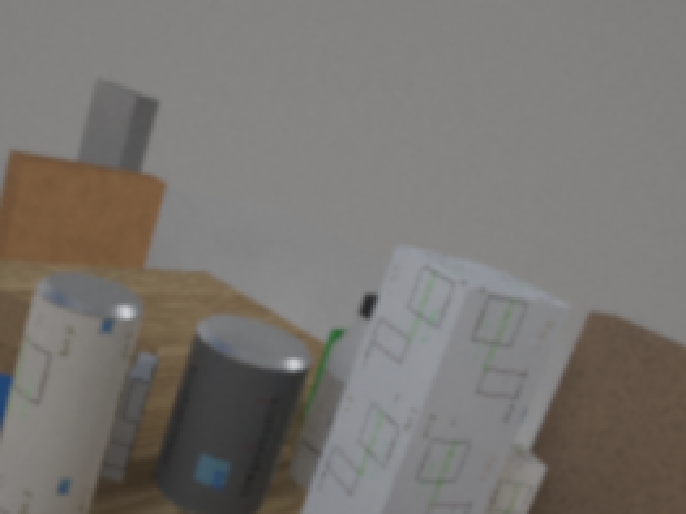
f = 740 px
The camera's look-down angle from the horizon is 10 deg.
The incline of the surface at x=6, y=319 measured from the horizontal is 0 deg.
